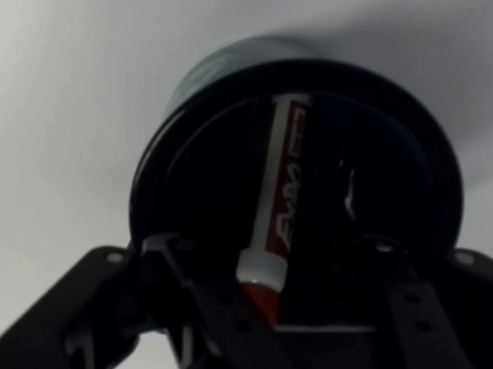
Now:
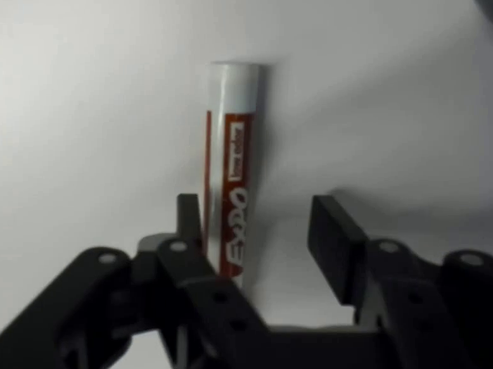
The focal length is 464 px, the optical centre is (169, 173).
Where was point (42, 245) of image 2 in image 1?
out of view
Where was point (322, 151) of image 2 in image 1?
hidden
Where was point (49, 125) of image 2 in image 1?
out of view
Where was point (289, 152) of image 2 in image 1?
hidden
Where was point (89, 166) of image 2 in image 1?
out of view
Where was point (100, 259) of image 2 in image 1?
on the gripper
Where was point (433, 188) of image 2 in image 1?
hidden
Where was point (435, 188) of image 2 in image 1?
hidden
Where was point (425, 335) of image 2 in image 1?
on the gripper
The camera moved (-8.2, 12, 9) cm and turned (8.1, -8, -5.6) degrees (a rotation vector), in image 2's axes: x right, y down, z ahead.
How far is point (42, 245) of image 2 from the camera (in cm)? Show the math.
Match in image 1: out of view, so can't triangulate
Depth by eye ≈ 21.7 cm
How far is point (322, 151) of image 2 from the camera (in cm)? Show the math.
Match in image 1: hidden, so can't triangulate
Depth by eye ≈ 17.9 cm
